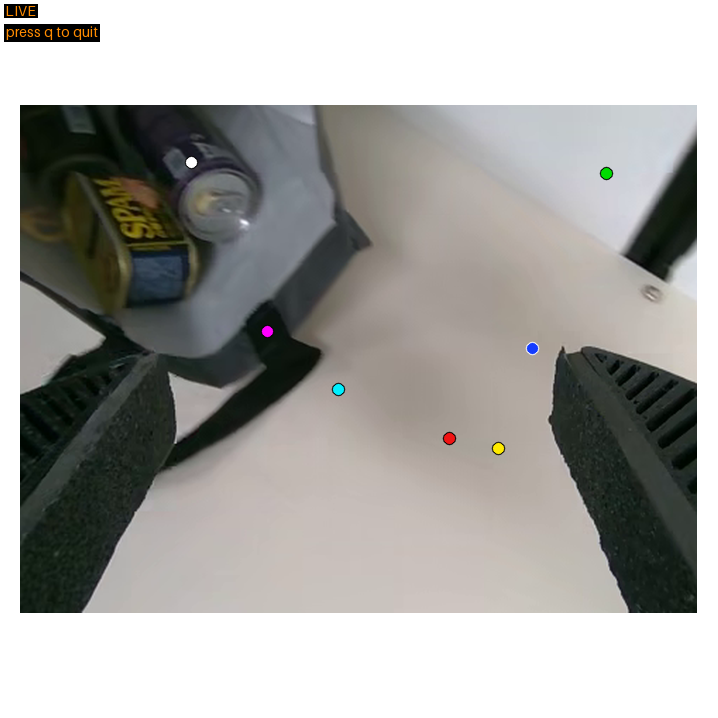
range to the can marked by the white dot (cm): 36.8
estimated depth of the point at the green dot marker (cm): 38.5
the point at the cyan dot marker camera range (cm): 37.0
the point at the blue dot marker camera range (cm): 38.3
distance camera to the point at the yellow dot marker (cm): 34.9
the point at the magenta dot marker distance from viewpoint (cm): 35.7
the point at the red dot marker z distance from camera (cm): 35.3
